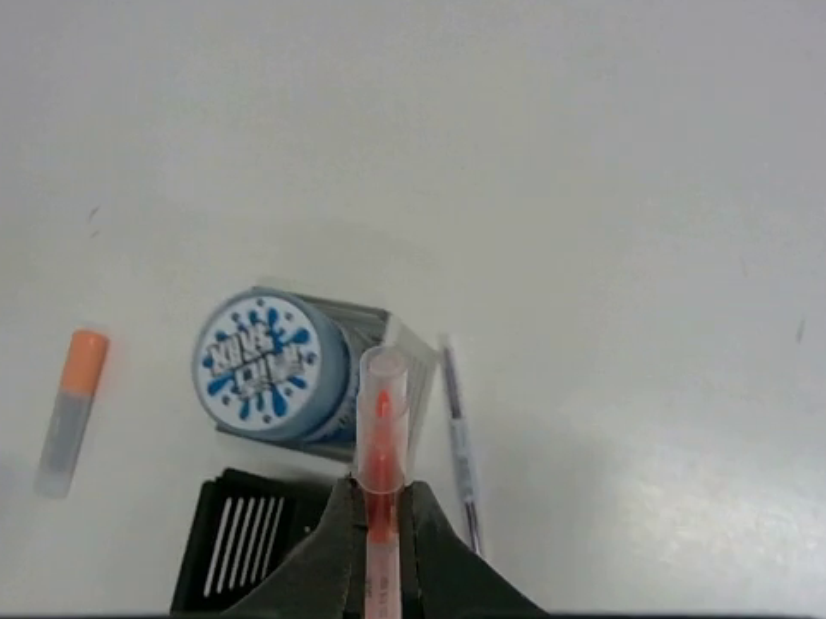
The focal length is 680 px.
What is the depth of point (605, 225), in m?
0.397
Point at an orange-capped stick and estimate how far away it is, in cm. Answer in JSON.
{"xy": [86, 354], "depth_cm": 46.2}
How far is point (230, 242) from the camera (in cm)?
46.1
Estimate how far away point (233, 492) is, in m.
0.325
